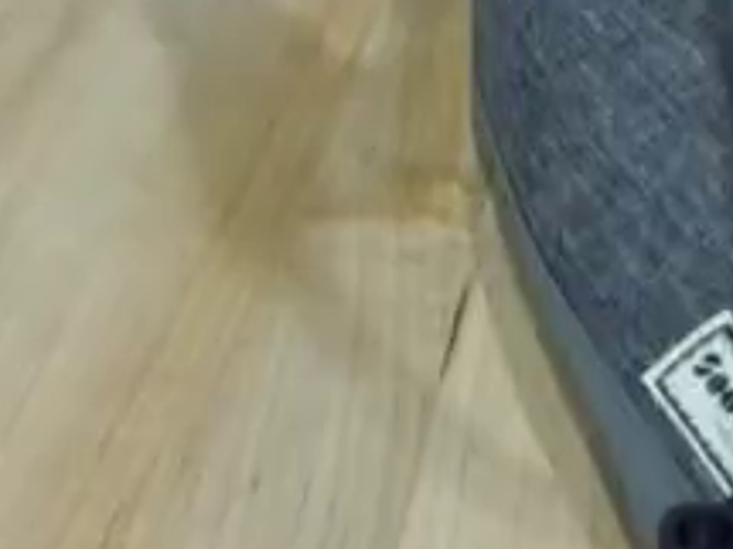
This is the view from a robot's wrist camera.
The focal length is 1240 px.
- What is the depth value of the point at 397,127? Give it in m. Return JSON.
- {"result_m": 0.346}
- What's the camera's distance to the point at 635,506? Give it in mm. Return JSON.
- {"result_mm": 228}
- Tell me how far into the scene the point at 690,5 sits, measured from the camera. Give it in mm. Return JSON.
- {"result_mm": 237}
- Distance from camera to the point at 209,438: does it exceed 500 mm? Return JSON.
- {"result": false}
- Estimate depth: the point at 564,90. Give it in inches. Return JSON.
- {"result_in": 10.2}
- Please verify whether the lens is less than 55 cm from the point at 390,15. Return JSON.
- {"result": true}
